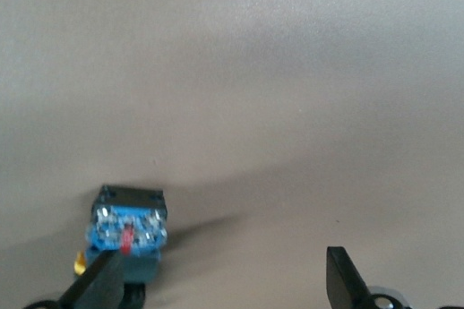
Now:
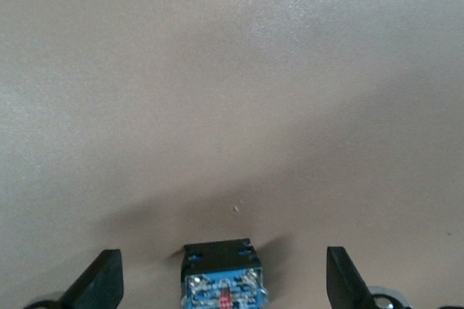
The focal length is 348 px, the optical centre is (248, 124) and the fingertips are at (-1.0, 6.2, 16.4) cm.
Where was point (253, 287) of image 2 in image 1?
[155, 229]
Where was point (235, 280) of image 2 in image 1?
[139, 219]
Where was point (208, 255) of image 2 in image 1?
[120, 195]
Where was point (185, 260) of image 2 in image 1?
[99, 195]
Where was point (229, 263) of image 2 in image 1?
[137, 202]
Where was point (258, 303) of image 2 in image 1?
[157, 243]
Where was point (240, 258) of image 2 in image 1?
[149, 201]
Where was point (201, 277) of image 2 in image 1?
[108, 209]
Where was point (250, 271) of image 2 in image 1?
[155, 214]
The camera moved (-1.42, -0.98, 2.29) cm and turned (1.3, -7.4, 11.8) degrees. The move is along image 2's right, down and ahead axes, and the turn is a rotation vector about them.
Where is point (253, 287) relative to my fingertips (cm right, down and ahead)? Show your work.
Match in image 1: (155, 229)
Lens distortion: small
With the camera's turn undone = (155, 229) rotated by (-1.3, 7.4, -11.8) degrees = (225, 247)
Shift in y = 247 - 287 = -40 px
Pixels from centre = 247 - 124 = 123 px
Depth = (focal length · move down - pixels from centre · move ahead) / shift = (348 · (-0.98) - 123 · 2.29) / (-40) = (-341.04 - 281.67) / (-40) = -622.71 / (-40) = 15.6 cm
Right of the camera = (x - centre x) · depth / focal length = (253 - 248) · 15.6 / 348 = 0.2 cm
Down from the camera = (y - centre y) · depth / focal length = (287 - 124) · 15.6 / 348 = 7.3 cm
From the fingertips = (right, down, depth) - fingertips = (0.2, 7.3, 15.6) - (-1.0, 6.2, 16.4) = (1.2, 1.1, -0.8) cm
Is that point where the fingertips would close? maybe
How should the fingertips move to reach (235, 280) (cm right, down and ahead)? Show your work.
Match in image 1: (139, 219)
Lens distortion: small
With the camera's turn undone = (139, 219) rotated by (-1.3, 7.4, -11.8) degrees = (208, 240)
Shift in y = 240 - 280 = -40 px
Pixels from centre = 240 - 124 = 116 px
Depth = (focal length · move down - pixels from centre · move ahead) / shift = (348 · (-0.98) - 116 · 2.29) / (-40) = (-341.04 - 265.64) / (-40) = -606.68 / (-40) = 15.2 cm
Right of the camera = (x - centre x) · depth / focal length = (235 - 248) · 15.2 / 348 = -0.6 cm
Down from the camera = (y - centre y) · depth / focal length = (280 - 124) · 15.2 / 348 = 6.8 cm
From the fingertips = (right, down, depth) - fingertips = (-0.6, 6.8, 15.2) - (-1.0, 6.2, 16.4) = (0.4, 0.6, -1.2) cm
Is that point where the fingertips would close? yes
